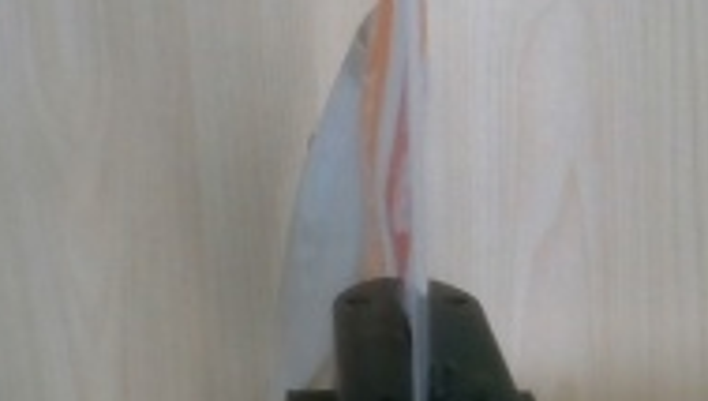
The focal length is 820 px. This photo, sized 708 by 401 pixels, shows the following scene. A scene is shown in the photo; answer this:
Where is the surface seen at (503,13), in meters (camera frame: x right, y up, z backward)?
(0.059, 0.073, -0.335)

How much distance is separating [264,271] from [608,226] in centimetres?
14.3

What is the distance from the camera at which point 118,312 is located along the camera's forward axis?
328 millimetres

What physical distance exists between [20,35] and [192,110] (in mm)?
73

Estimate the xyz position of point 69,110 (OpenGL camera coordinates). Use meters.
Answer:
(-0.113, 0.035, -0.324)

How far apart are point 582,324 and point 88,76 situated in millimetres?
225

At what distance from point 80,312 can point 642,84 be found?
0.246 meters

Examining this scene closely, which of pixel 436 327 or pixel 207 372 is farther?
pixel 207 372

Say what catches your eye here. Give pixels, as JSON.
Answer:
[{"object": "thin pouch", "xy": [357, 136]}]

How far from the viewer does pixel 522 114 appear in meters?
0.336

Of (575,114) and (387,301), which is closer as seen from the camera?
(387,301)

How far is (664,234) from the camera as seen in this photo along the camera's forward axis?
34.1cm

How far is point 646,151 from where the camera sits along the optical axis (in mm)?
340

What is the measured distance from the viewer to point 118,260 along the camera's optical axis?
12.88 inches

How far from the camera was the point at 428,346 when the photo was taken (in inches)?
3.67

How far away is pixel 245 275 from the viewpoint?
1.085 ft

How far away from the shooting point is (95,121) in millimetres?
325
